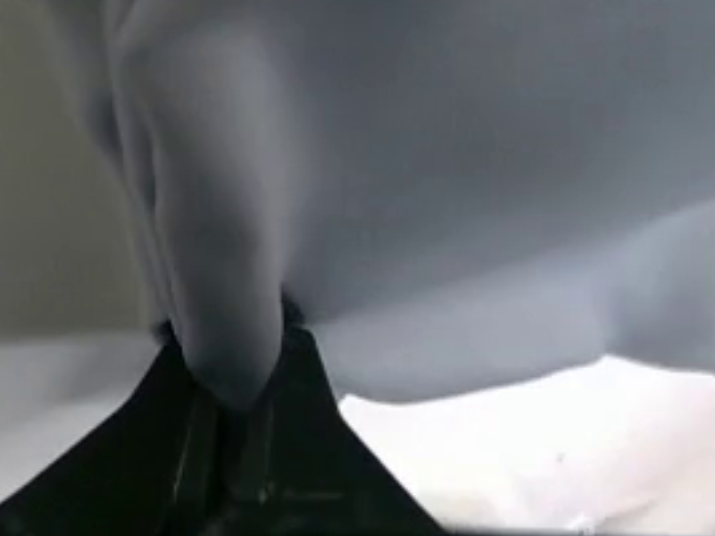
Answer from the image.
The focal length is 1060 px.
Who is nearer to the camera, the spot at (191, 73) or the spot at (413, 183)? the spot at (191, 73)
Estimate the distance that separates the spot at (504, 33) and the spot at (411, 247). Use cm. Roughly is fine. 3 centimeters
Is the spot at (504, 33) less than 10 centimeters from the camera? no
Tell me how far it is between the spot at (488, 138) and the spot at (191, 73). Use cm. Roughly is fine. 4 centimeters
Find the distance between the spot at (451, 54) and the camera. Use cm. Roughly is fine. 12 centimeters
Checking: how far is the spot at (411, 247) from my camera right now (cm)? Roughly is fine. 14 centimeters
